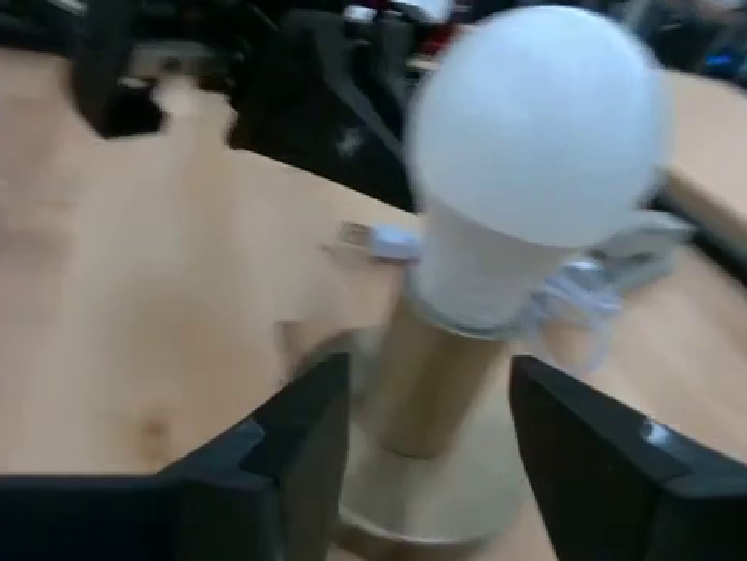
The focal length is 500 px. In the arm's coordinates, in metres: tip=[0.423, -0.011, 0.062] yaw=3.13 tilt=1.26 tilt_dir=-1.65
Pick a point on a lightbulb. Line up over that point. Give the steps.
Lightbulb: at (537, 127)
Where the gripper would land: (358, 530)
Error right in the image ≈ 0.010 m
Error up in the image ≈ 0.022 m
Image right, in the arm's axes = (cos(yaw), sin(yaw)) = (cos(3.13), sin(3.13)) = (-1.000, 0.012)
Image up, in the arm's axes = (-sin(yaw), cos(yaw)) = (-0.012, -1.000)
Move = error right · image right + error up · image up = 0.010 · (-1.000, 0.012) + 0.022 · (-0.012, -1.000) = (-0.010, -0.022) m
Target = tip + move = (0.423, -0.011) + (-0.010, -0.022) = (0.413, -0.033) m
Length of the move = √((-0.010)² + (-0.022)²) = 0.024 m
Already lined up (within 0.02 m)? 0.024 ≥ 0.02, so no
